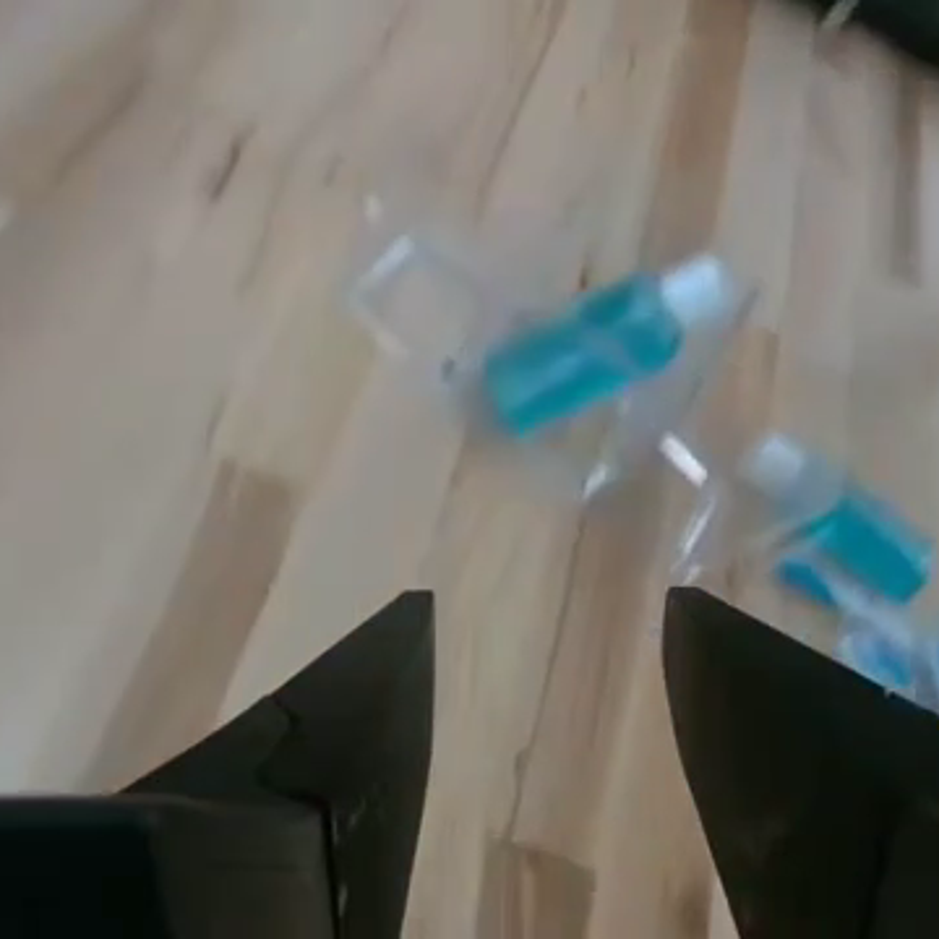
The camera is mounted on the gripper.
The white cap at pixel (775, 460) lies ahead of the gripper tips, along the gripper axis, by 0.26 m.
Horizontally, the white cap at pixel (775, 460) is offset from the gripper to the right.
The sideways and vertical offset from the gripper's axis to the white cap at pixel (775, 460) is 0.12 m to the right and 0.07 m down.
